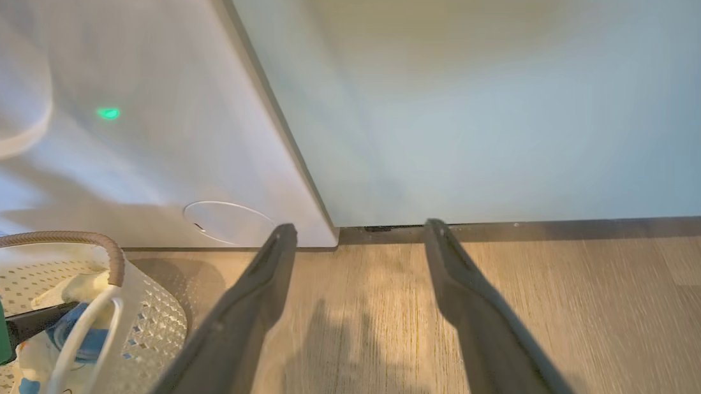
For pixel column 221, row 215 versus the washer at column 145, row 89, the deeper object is pixel column 221, row 215.
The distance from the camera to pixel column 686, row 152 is 21cm.
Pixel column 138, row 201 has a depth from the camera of 34cm.
